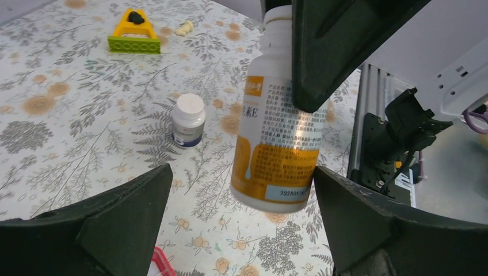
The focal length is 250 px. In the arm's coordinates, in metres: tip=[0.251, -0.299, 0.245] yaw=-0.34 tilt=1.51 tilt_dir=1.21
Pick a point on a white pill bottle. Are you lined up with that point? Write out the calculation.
White pill bottle: at (280, 130)
Where the gripper would land, going straight down: (241, 171)
Gap right in the picture ≈ 0.012 m
Gap up in the picture ≈ 0.006 m
Picture right, in the arm's axes = (cos(yaw), sin(yaw)) = (cos(-0.34), sin(-0.34)) = (0.943, -0.333)
Picture up, in the arm's axes = (-sin(yaw), cos(yaw)) = (0.333, 0.943)
Move = gap right × picture right + gap up × picture up = 0.012 × (0.943, -0.333) + 0.006 × (0.333, 0.943) = (0.013, 0.002) m
New position = tip + move = (0.251, -0.299) + (0.013, 0.002) = (0.264, -0.297) m
Length of the move = √(0.013² + 0.002²) = 0.013 m
Lined up (within 0.02 m)? 0.013 < 0.02, so yes
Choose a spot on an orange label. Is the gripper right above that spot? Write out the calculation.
Orange label: at (255, 80)
Where the gripper would land, going straight down: (241, 171)
Gap right in the picture ≈ -0.004 m
Gap up in the picture ≈ 0.028 m
Picture right, in the arm's axes = (cos(yaw), sin(yaw)) = (cos(-0.34), sin(-0.34)) = (0.943, -0.333)
Picture up, in the arm's axes = (-sin(yaw), cos(yaw)) = (0.333, 0.943)
Move = gap right × picture right + gap up × picture up = -0.004 × (0.943, -0.333) + 0.028 × (0.333, 0.943) = (0.006, 0.028) m
New position = tip + move = (0.251, -0.299) + (0.006, 0.028) = (0.257, -0.271) m
Length of the move = √(0.006² + 0.028²) = 0.029 m
Lined up (within 0.02 m)? 0.029 ≥ 0.02, so no
